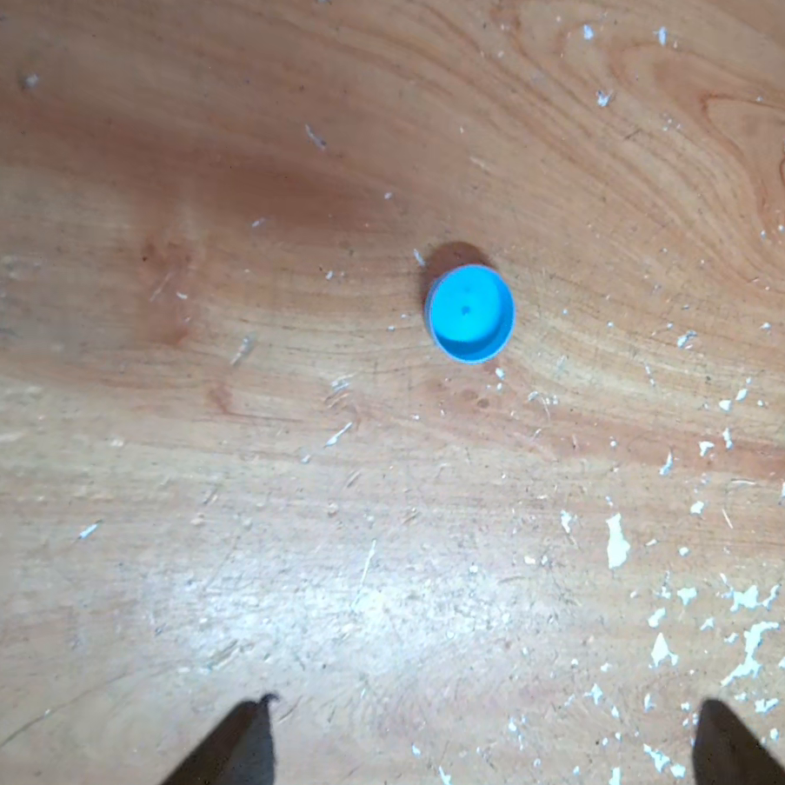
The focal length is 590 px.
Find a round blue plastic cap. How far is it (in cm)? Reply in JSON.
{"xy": [470, 301], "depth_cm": 17.5}
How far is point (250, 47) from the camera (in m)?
0.14
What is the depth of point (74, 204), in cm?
13.6
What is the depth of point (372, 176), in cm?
15.9
